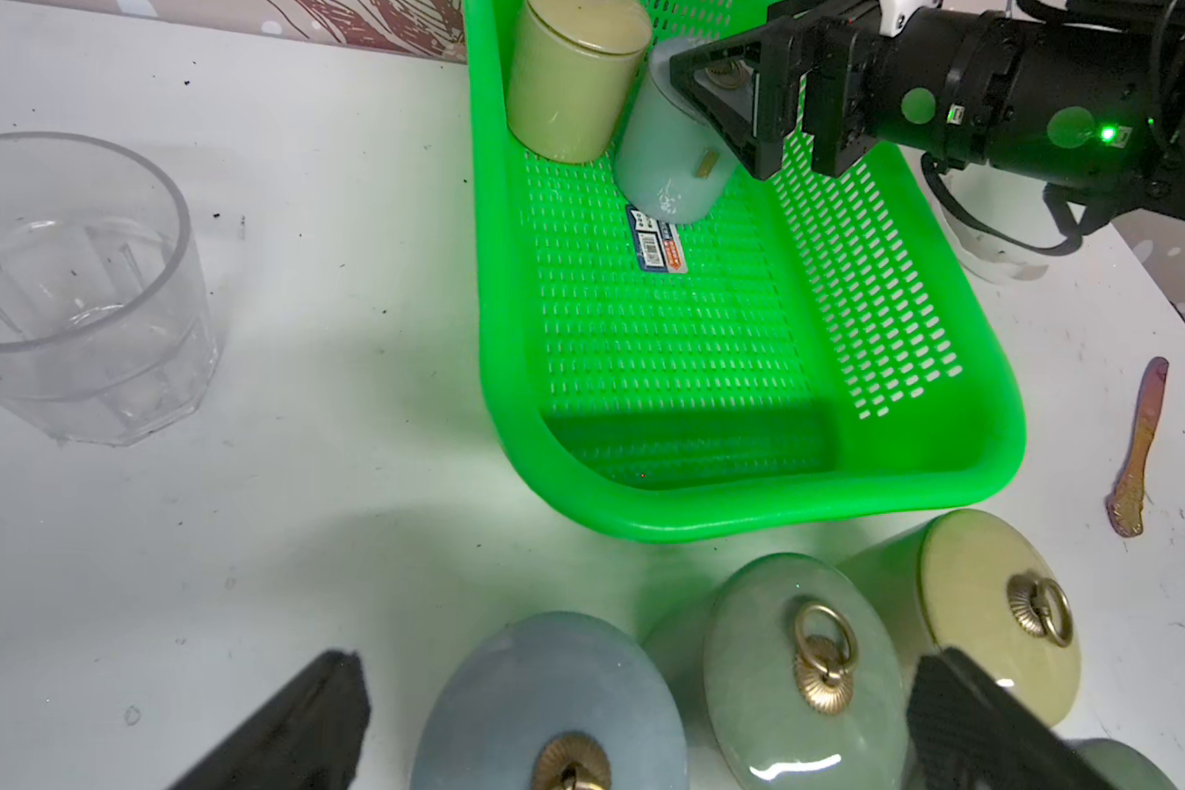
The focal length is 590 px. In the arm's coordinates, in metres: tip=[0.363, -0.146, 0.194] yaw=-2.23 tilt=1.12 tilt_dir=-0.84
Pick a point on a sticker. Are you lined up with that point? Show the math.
Sticker: at (655, 236)
Spot straight below the gripper: (535, 720)
Error right in the image ≈ 0.071 m
Error up in the image ≈ 0.270 m
Image right, in the arm's axes = (cos(yaw), sin(yaw)) = (cos(-2.23), sin(-2.23)) = (-0.612, -0.790)
Image up, in the arm's axes = (-sin(yaw), cos(yaw)) = (0.790, -0.612)
Move = error right × image right + error up × image up = 0.071 × (-0.612, -0.790) + 0.270 × (0.790, -0.612) = (0.170, -0.221) m
New position = tip + move = (0.363, -0.146) + (0.170, -0.221) = (0.533, -0.367) m
Length of the move = √(0.170² + (-0.221)²) = 0.279 m
Lined up (within 0.02 m)? 0.279 ≥ 0.02, so no
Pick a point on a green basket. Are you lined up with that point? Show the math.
Green basket: at (796, 383)
Spot straight below the gripper: (535, 720)
Error right in the image ≈ 0.166 m
Error up in the image ≈ 0.181 m
Image right, in the arm's axes = (cos(yaw), sin(yaw)) = (cos(-2.23), sin(-2.23)) = (-0.612, -0.790)
Image up, in the arm's axes = (-sin(yaw), cos(yaw)) = (0.790, -0.612)
Move = error right × image right + error up × image up = 0.166 × (-0.612, -0.790) + 0.181 × (0.790, -0.612) = (0.041, -0.242) m
New position = tip + move = (0.363, -0.146) + (0.041, -0.242) = (0.404, -0.388) m
Length of the move = √(0.041² + (-0.242)²) = 0.245 m
Lined up (within 0.02 m)? 0.245 ≥ 0.02, so no
